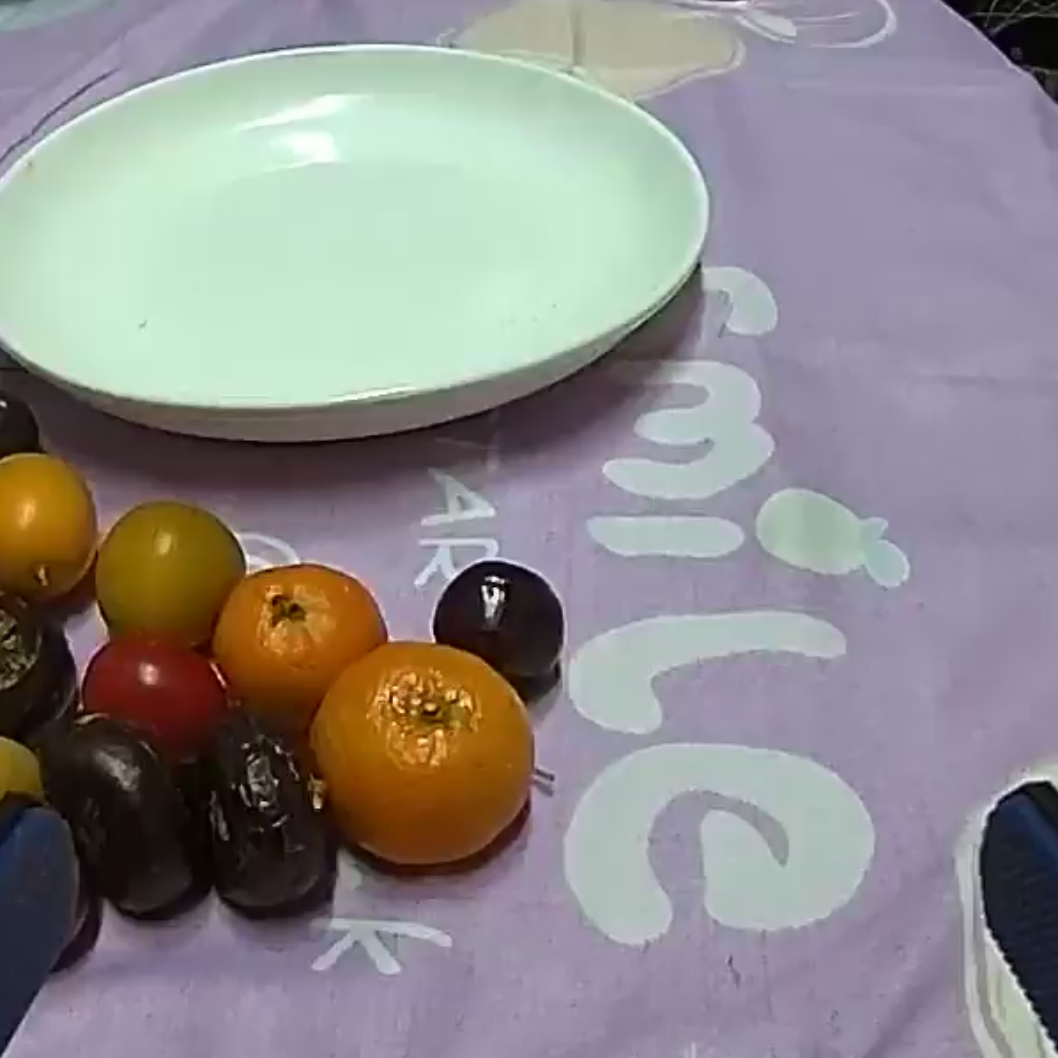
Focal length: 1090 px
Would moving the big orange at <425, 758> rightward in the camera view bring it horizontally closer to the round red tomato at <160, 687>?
no
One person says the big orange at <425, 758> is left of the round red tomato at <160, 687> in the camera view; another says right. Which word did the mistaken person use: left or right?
left
